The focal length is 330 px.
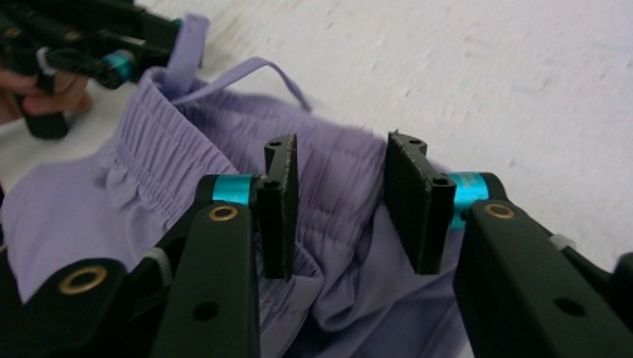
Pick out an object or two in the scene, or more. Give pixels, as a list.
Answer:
- bunched waistband [150, 194]

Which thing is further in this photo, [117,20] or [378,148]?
[117,20]

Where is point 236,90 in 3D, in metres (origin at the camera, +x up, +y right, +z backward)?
(0.056, -0.051, -0.207)

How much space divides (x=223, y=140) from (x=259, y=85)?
64 mm

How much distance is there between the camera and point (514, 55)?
15.1cm

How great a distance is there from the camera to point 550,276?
0.054m

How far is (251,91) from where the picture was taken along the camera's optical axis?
0.202 m

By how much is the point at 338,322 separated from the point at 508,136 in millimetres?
101

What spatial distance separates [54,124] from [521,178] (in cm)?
29.8

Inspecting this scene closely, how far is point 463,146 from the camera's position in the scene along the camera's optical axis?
13.8cm

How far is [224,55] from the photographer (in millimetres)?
230

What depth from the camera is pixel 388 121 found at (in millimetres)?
157

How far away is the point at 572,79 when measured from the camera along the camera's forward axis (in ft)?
0.447

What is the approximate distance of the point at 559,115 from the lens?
0.131m

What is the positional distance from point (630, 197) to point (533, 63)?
0.229 feet

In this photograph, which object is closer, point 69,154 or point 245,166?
point 245,166

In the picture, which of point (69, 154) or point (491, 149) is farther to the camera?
point (69, 154)

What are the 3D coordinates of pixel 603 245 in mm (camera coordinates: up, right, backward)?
(-22, 94, -105)
